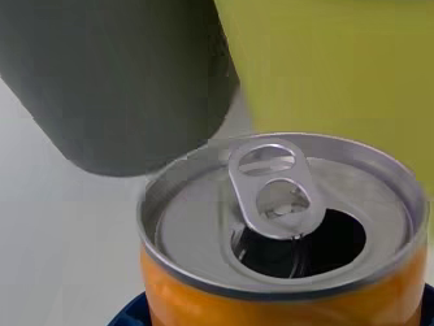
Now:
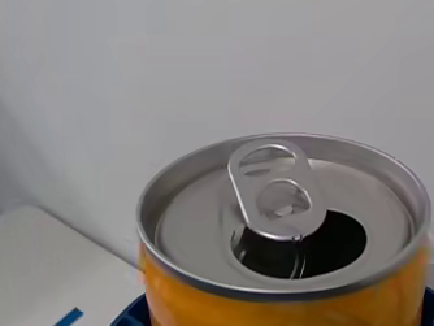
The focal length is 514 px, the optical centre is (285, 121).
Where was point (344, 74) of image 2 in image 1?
out of view
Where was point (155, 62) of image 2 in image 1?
out of view
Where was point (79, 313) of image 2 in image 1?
out of view
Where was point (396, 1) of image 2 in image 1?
out of view
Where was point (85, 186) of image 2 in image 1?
out of view
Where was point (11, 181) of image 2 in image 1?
out of view
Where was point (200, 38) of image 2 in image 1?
out of view
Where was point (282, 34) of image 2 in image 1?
out of view
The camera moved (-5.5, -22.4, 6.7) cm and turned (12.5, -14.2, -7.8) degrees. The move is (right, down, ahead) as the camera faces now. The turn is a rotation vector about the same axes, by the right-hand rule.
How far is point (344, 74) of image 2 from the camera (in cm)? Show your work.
Same point in image 1: out of view, so can't triangulate
Depth by eye ≈ 35.2 cm
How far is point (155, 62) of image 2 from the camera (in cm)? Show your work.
Same point in image 1: out of view, so can't triangulate
Depth by eye ≈ 46.7 cm
